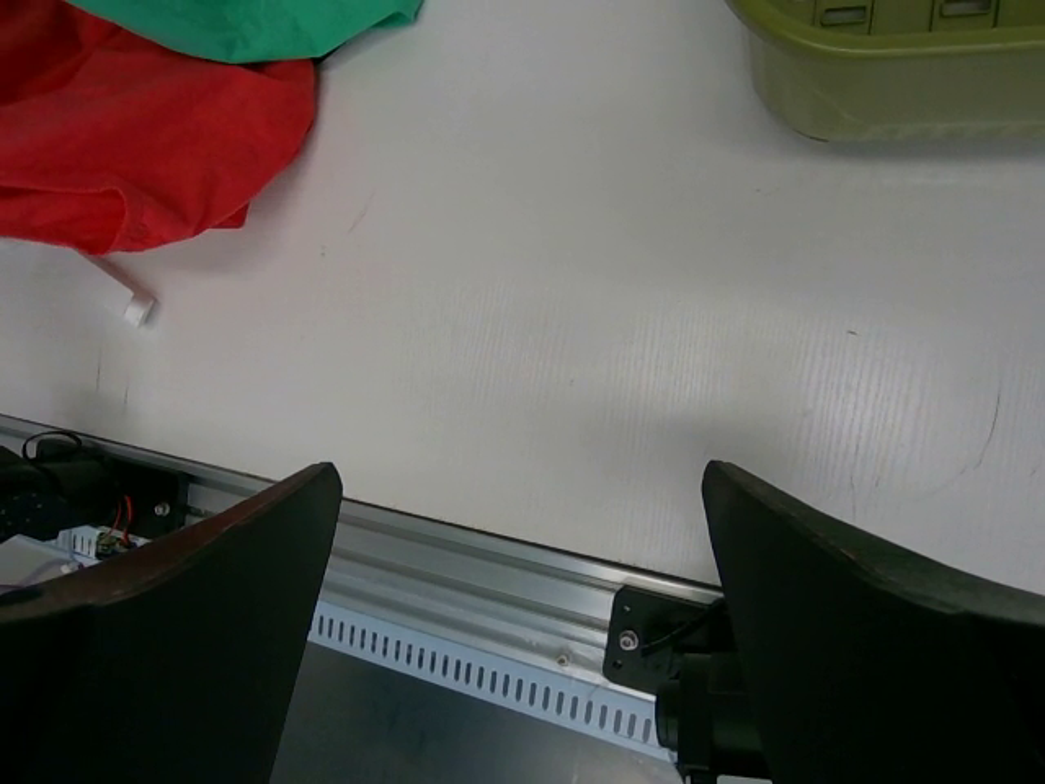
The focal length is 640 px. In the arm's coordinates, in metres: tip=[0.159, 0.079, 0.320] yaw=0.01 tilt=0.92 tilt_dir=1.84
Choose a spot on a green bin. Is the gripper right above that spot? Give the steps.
Green bin: at (846, 69)
Where the gripper would land: (670, 424)
Error right in the image: about 0.095 m
Error up in the image: about 0.166 m
Image right, in the arm's axes = (cos(yaw), sin(yaw)) = (cos(0.01), sin(0.01)) = (1.000, 0.010)
Image up, in the arm's axes = (-sin(yaw), cos(yaw)) = (-0.010, 1.000)
Move = error right * image right + error up * image up = 0.095 * (1.000, 0.010) + 0.166 * (-0.010, 1.000) = (0.093, 0.167) m
Goal = tip + move = (0.159, 0.079) + (0.093, 0.167) = (0.252, 0.246) m
Length of the move = sqrt(0.093^2 + 0.167^2) = 0.191 m
Lined up (within 0.02 m)? 0.191 >= 0.02, so no
